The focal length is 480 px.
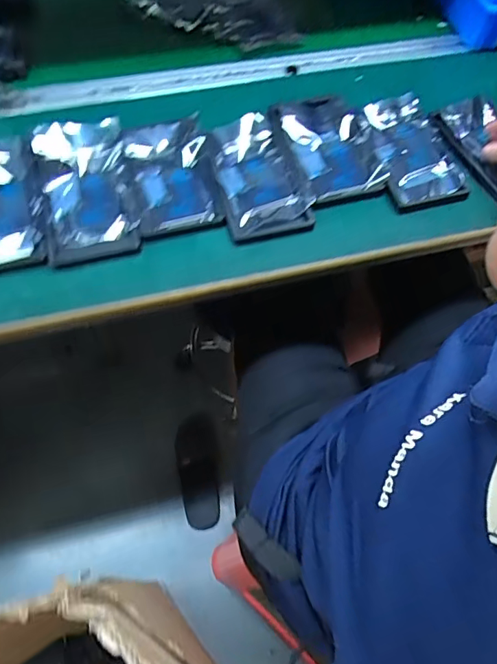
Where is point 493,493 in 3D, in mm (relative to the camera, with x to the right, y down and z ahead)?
(85, 56, 169)

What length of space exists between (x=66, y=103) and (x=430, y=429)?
1.948ft

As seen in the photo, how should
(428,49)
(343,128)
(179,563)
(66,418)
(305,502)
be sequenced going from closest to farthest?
1. (305,502)
2. (343,128)
3. (428,49)
4. (179,563)
5. (66,418)

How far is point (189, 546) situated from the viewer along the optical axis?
3.413 feet

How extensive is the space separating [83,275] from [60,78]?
278mm

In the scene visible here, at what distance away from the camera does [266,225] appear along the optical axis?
20.62 inches

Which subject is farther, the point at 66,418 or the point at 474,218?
the point at 66,418

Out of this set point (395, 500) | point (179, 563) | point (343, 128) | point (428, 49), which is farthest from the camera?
point (179, 563)

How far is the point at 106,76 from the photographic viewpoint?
2.049 ft

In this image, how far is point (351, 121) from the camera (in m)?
0.585

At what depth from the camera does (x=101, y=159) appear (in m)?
0.547

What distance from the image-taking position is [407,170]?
569mm

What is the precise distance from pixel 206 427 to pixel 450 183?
780 millimetres

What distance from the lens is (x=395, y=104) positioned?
606 mm

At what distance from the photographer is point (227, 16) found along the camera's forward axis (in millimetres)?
689

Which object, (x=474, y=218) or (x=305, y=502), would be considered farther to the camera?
(x=474, y=218)

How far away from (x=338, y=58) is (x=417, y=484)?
2.069 feet

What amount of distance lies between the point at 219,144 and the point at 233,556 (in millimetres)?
662

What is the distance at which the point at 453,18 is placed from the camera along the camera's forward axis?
0.699 metres

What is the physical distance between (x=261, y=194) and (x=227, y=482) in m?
0.726

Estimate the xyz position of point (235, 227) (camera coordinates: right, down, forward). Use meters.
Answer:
(-0.014, -0.113, 0.524)

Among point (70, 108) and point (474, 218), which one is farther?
point (70, 108)

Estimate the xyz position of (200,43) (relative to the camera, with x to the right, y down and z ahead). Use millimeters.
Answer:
(-67, -397, 668)
